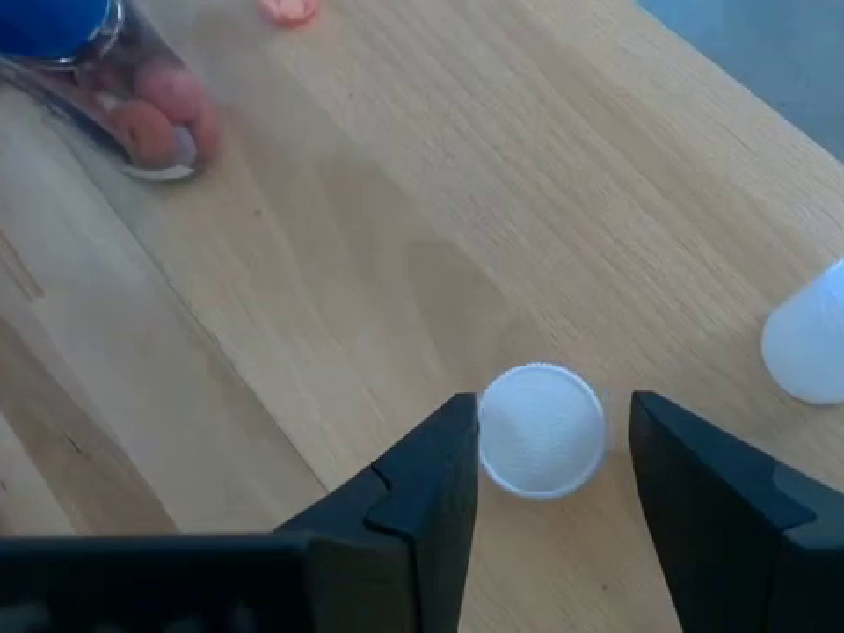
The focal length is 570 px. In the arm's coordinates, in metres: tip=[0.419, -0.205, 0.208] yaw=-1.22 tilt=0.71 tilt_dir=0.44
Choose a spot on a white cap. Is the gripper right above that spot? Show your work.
White cap: pixel (542, 428)
Where the gripper would land: (563, 418)
Offset right in the image: about -0.004 m
Offset up in the image: about -0.002 m
Image right, in the arm's axes = (cos(yaw), sin(yaw)) = (cos(-1.22), sin(-1.22)) = (0.344, -0.939)
Image up, in the arm's axes = (-sin(yaw), cos(yaw)) = (0.939, 0.344)
Move = offset right * image right + offset up * image up = -0.004 * (0.344, -0.939) + (-0.002) * (0.939, 0.344) = (-0.003, 0.003) m
New position = tip + move = (0.419, -0.205) + (-0.003, 0.003) = (0.416, -0.202) m
Length of the move = sqrt((-0.003)^2 + 0.003^2) = 0.004 m
Lined up (within 0.02 m)? 0.004 < 0.02, so yes
